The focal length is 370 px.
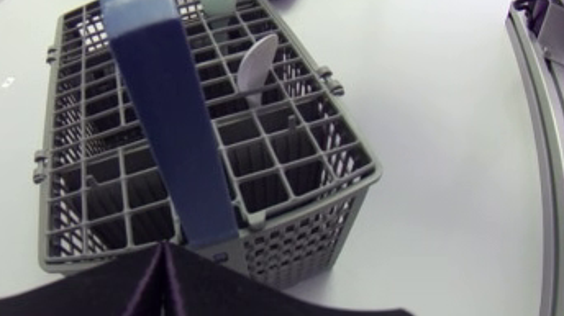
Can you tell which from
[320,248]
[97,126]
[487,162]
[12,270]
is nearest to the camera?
[97,126]

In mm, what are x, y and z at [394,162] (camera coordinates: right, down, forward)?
(95, 4, 303)

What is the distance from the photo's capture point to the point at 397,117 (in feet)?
1.09

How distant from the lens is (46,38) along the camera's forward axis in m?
0.43

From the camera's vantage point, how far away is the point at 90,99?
0.601 feet

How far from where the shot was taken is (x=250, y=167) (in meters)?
0.18

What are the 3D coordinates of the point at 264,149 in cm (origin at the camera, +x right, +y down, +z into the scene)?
(-0.8, -0.4, 17.5)

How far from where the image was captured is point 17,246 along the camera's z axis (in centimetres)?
24.8

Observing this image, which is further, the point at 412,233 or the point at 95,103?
the point at 412,233

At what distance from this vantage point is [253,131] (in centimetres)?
18.4

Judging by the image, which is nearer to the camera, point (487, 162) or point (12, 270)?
point (12, 270)

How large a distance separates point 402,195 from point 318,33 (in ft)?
0.70

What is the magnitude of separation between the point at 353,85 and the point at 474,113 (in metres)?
0.13

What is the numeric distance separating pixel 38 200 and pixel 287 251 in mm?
235

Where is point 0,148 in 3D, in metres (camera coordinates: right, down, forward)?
(-0.294, -0.010, 0.311)

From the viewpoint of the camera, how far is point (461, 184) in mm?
291

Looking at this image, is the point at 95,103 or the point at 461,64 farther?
the point at 461,64

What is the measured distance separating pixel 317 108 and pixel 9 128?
0.35m

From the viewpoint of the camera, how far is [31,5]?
19.68 inches

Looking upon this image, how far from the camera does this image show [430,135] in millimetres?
320

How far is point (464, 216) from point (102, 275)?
0.28 m

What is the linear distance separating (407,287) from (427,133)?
141 mm

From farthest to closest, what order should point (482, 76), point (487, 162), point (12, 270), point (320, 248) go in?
point (482, 76) > point (487, 162) > point (12, 270) > point (320, 248)
